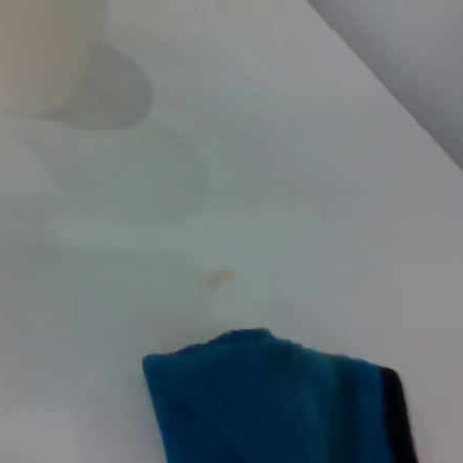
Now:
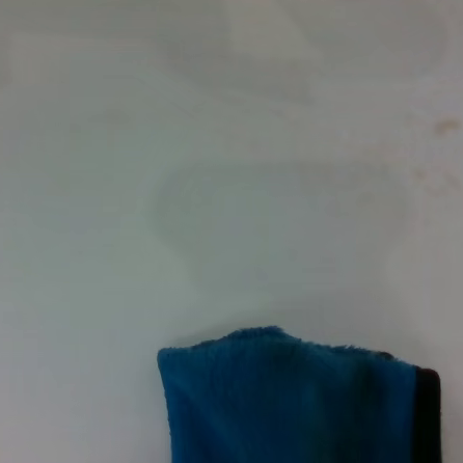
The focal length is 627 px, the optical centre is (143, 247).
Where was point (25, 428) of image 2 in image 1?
out of view
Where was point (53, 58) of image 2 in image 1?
out of view
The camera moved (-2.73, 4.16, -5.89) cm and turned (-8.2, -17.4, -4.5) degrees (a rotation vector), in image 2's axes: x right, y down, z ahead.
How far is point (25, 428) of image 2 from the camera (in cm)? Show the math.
In image 1: out of view, so can't triangulate
Depth ≈ 22.0 cm
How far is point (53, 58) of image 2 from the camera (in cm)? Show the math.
In image 1: out of view, so can't triangulate
Depth ≈ 28.9 cm
